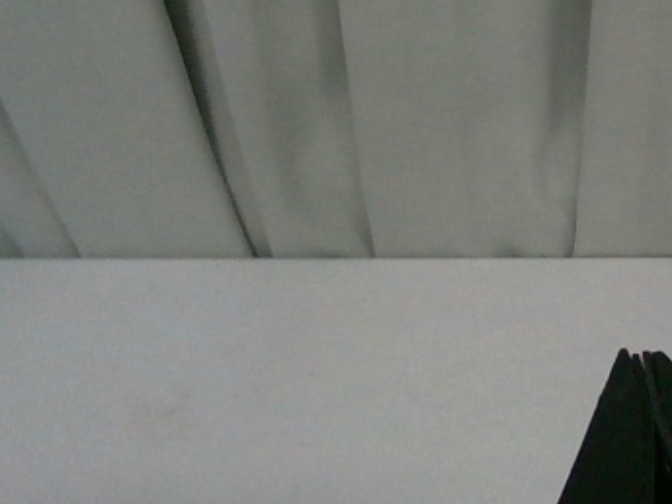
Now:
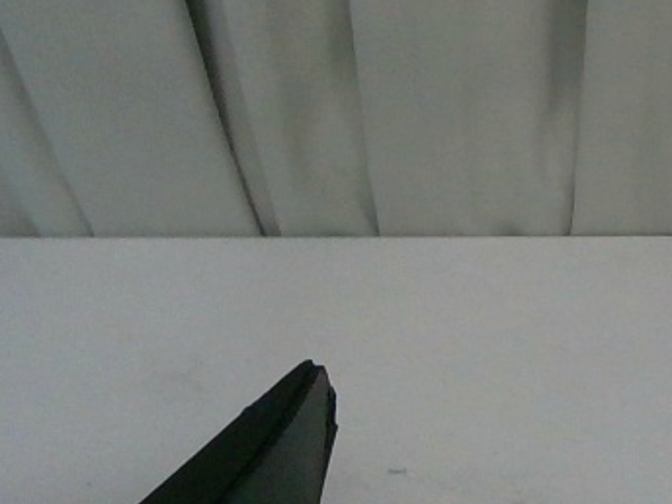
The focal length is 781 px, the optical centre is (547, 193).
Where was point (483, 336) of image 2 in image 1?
[482, 368]
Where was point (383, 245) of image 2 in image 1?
[379, 267]
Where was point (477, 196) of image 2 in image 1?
[476, 217]
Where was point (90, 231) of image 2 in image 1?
[75, 252]
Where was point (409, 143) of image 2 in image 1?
[404, 164]
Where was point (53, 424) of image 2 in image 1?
[31, 465]
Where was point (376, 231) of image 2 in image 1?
[371, 253]
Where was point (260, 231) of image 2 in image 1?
[252, 253]
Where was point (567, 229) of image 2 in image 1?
[569, 251]
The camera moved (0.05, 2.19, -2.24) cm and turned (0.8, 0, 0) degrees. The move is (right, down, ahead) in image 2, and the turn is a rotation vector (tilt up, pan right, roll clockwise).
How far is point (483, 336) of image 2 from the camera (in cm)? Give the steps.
Same point in image 1: (482, 368)
Lens distortion: small
Without the rotation = (482, 368) rotated by (-0.8, 0, 0) degrees = (482, 379)
Disparity in y = 379 - 336 = 43 px
Pixels from centre = 379 - 193 = 186 px
Depth = (focal length * move down - pixels from centre * move ahead) / disparity = (781 * 2.19 - 186 * (-2.24)) / 43 = (1710.39 - (-416.64)) / 43 = 2127.03 / 43 = 49.5 cm
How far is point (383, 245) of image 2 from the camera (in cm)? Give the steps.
Same point in image 1: (379, 267)
Lens distortion: small
Without the rotation = (379, 267) rotated by (-0.8, 0, 0) degrees = (379, 278)
Disparity in y = 278 - 245 = 33 px
Pixels from centre = 278 - 193 = 85 px
Depth = (focal length * move down - pixels from centre * move ahead) / disparity = (781 * 2.19 - 85 * (-2.24)) / 33 = (1710.39 - (-190.4)) / 33 = 1900.79 / 33 = 57.6 cm
